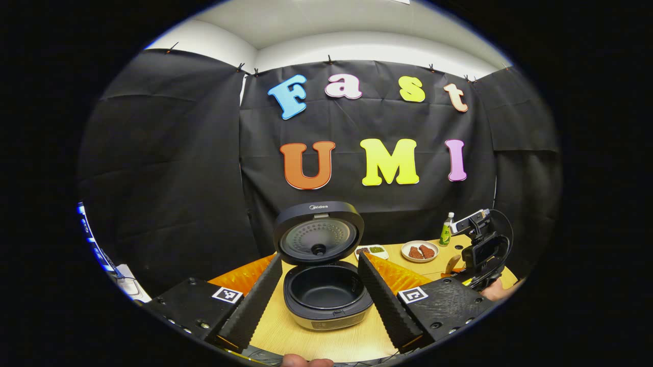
The point at 248,80 is how far from the camera? In m, please. A rough figure will do.
around 0.83 meters
Estimate the distance between the camera and the point at 373,141. In m, please. A rough figure will do.
around 0.84 meters
At what distance from the camera does the point at 420,252 appear? In m, please. A rough figure will do.
around 0.60 meters
In this picture, how far from the camera is the point at 235,120? In m, please. A rough figure will do.
around 0.81 meters
Depth reading at the point at 414,161? In m, please. A rough figure will do.
around 0.82 meters
